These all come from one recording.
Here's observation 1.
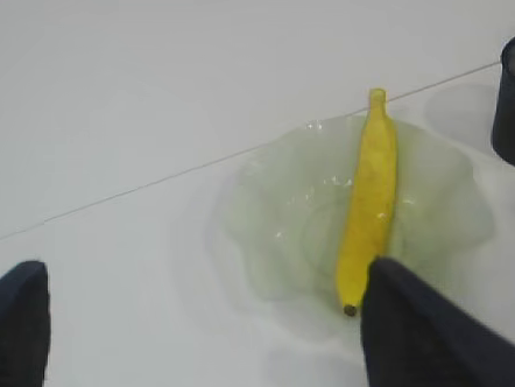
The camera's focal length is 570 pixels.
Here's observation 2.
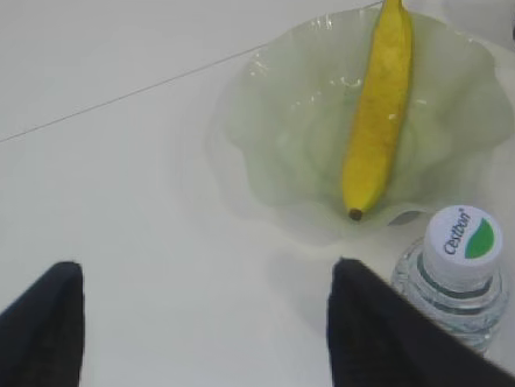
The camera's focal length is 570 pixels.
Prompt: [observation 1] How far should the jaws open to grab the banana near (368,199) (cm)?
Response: Measured across, the banana near (368,199) comes to 3.9 cm.

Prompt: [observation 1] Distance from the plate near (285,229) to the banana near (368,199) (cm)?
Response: distance from the banana near (368,199) to the plate near (285,229) is roughly 8.4 cm

